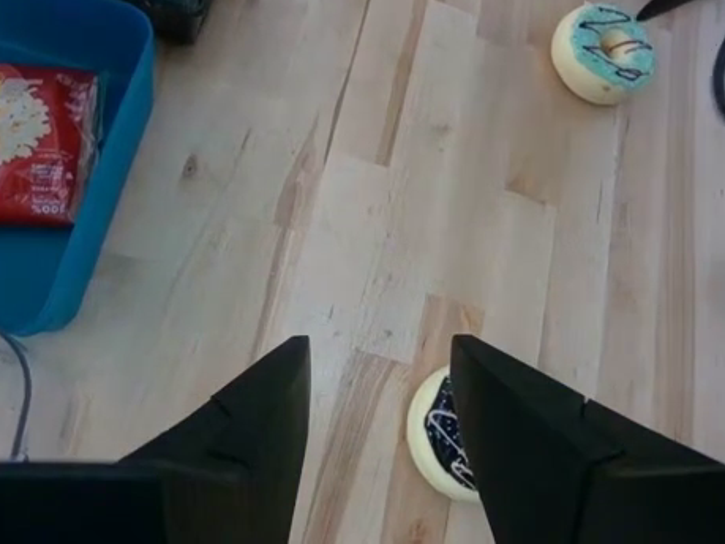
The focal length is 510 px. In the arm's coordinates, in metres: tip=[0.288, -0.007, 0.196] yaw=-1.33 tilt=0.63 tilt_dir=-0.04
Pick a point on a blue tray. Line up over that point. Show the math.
Blue tray: pixel (5, 275)
Where the gripper would land: (285, 381)
Gap right in the picture: about -0.163 m
Gap up in the picture: about 0.058 m
Picture right, in the arm's axes = (cos(yaw), sin(yaw)) = (cos(-1.33), sin(-1.33)) = (0.238, -0.971)
Picture up, in the arm's axes = (-sin(yaw), cos(yaw)) = (0.971, 0.238)
Move = gap right * picture right + gap up * picture up = -0.163 * (0.238, -0.971) + 0.058 * (0.971, 0.238) = (0.018, 0.172) m
Goal = tip + move = (0.288, -0.007) + (0.018, 0.172) = (0.306, 0.165) m
Length of the move = sqrt(0.018^2 + 0.172^2) = 0.173 m
Lined up already (within 0.02 m)? 0.173 >= 0.02, so no
